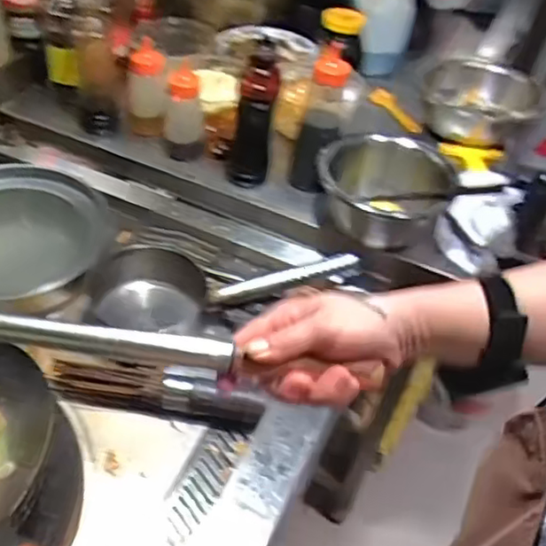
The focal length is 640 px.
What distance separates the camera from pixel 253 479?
0.712 m

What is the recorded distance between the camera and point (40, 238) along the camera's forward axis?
3.296 ft

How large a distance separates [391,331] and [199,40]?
2.901 feet

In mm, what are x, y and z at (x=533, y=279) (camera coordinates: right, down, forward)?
(190, 6, 497)

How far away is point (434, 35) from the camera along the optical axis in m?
1.628

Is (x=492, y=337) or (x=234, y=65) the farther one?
(x=234, y=65)

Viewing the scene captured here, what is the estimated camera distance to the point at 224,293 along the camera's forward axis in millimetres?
876

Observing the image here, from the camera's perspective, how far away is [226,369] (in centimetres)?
46.9

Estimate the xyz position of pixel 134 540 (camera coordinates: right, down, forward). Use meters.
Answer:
(-0.155, 0.299, 0.691)

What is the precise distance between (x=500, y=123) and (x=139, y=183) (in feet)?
1.940

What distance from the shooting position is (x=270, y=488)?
698 millimetres

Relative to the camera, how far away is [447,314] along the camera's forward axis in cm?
48.8

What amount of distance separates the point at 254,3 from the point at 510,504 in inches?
41.36

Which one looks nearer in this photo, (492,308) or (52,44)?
(492,308)

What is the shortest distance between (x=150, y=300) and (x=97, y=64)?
1.242 ft

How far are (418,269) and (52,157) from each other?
62.0 centimetres

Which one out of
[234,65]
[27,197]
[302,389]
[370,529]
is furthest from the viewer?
[370,529]

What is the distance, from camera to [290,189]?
3.199 ft

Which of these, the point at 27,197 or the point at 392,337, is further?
the point at 27,197

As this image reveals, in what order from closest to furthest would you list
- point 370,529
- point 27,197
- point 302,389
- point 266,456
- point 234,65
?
point 302,389
point 266,456
point 27,197
point 234,65
point 370,529

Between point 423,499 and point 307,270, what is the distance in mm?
841

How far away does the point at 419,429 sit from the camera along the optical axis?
58.85 inches

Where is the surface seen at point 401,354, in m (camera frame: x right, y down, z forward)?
(0.093, 0.060, 0.482)
